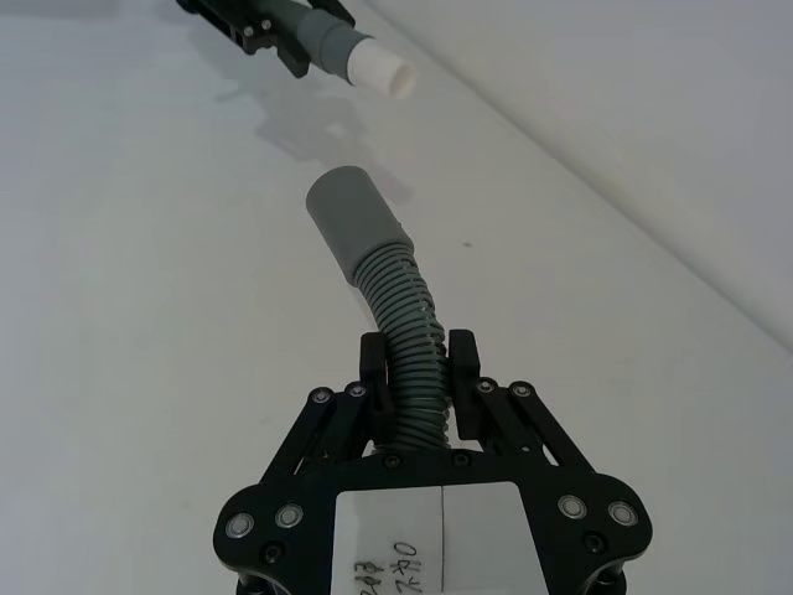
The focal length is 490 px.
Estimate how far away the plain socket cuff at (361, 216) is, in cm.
17.9
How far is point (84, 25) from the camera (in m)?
0.453
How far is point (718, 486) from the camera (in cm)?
24.3
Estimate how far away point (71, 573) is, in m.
0.188
